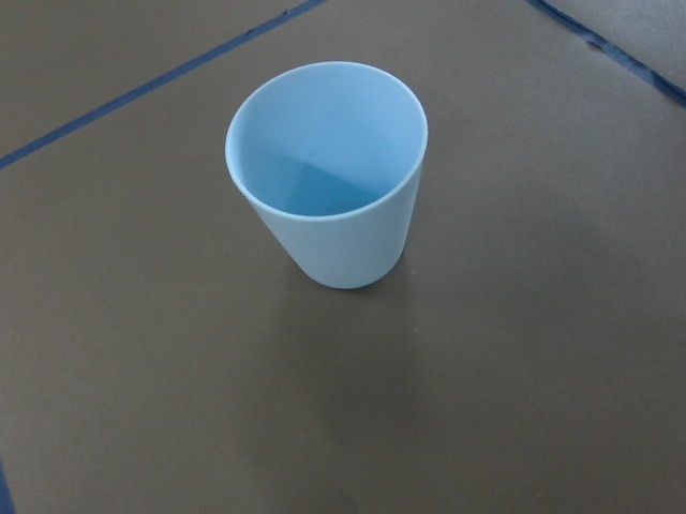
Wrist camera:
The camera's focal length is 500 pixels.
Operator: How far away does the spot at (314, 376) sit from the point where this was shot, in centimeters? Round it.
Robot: Approximately 23 centimeters.
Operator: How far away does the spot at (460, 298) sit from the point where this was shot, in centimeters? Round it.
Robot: Approximately 24 centimeters.
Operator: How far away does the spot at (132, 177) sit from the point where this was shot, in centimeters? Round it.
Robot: Approximately 30 centimeters.
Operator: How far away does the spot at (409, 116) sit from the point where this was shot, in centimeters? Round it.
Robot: Approximately 20 centimeters.
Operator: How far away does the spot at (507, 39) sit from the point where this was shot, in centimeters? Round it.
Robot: Approximately 32 centimeters.
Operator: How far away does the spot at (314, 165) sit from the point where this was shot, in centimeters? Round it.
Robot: Approximately 24 centimeters.
